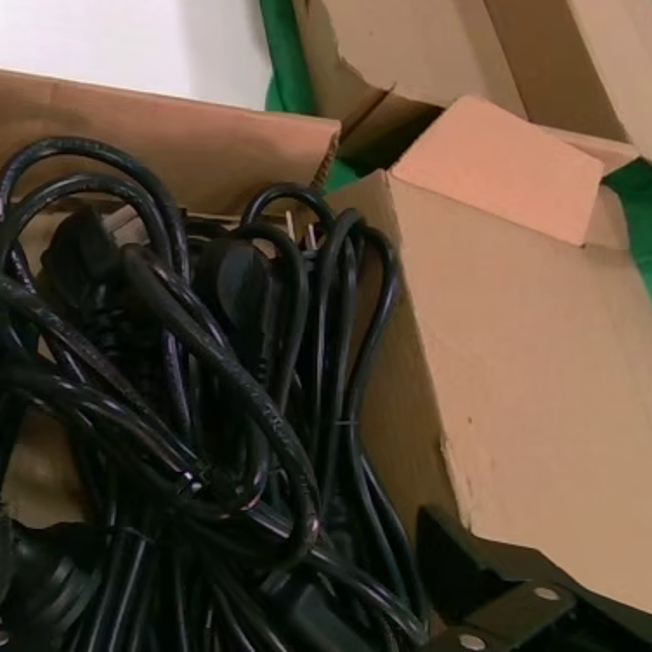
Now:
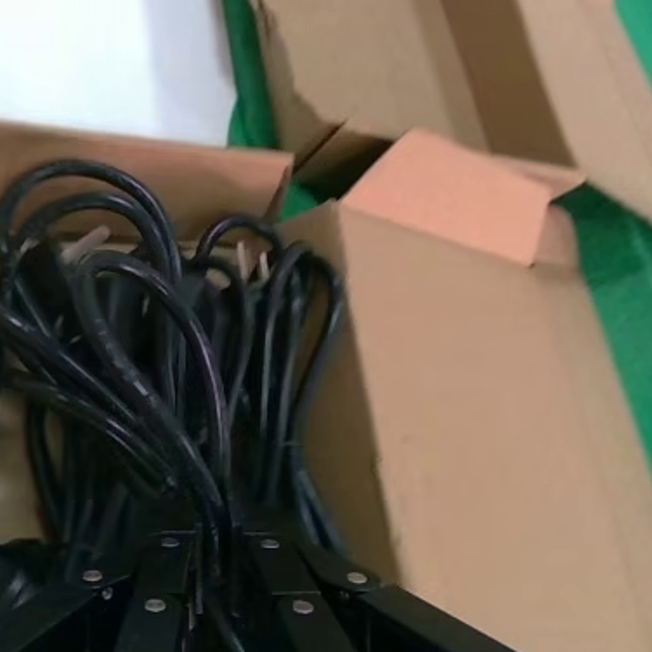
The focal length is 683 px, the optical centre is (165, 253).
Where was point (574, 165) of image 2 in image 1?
[626, 140]
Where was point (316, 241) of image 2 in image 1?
[368, 211]
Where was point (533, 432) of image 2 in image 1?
[595, 418]
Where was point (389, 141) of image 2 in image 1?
[440, 108]
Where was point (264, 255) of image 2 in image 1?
[311, 227]
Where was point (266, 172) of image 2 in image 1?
[313, 138]
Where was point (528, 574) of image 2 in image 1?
[600, 568]
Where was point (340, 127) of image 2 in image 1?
[389, 93]
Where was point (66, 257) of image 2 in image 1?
[107, 225]
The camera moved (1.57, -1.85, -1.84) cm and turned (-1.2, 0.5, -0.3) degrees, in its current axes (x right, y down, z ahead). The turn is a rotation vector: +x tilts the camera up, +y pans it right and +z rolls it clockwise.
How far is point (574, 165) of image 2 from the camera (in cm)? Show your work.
Match in image 1: (626, 140)
Lens distortion: too large to triangulate
Depth ≈ 40.5 cm
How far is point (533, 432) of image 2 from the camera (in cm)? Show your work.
Match in image 1: (595, 418)
Lens distortion: small
Without the rotation = (595, 418) rotated by (1.2, -0.5, 0.3) degrees = (584, 404)
Shift in x = 584 − 533 = 51 px
Pixels from centre = 584 − 165 = 419 px
Depth = (focal length × move right − pixels from centre × move ahead) / shift = (683 × 1.57 − 419 × (-1.84)) / 51 = (1072.31 − (-770.96)) / 51 = 1843.27 / 51 = 36.1 cm
